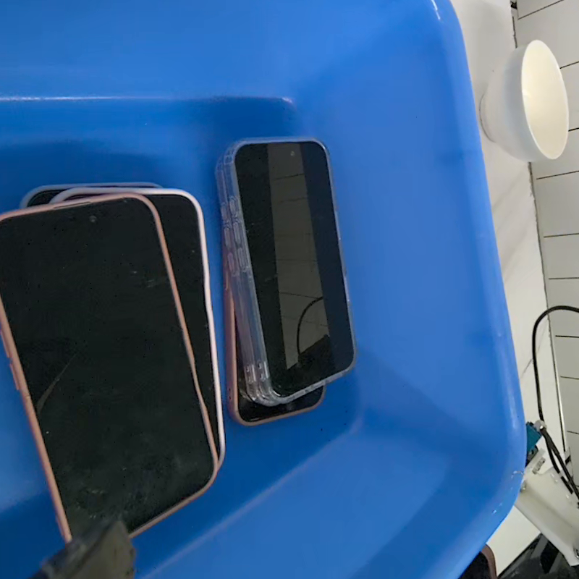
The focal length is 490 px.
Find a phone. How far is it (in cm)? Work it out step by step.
Pixel: (76, 261)
Edges: (62, 204), (143, 528)
Span in pixels = √((143 − 62)² + (528 − 204)²) = 334 px
True span ≈ 15.0 cm
Distance = focal length × true span ÷ span in pixels = 490 × 15.0 ÷ 334 = 22.0 cm
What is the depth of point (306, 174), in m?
0.318
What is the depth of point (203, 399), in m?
0.260
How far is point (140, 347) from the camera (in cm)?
23.8
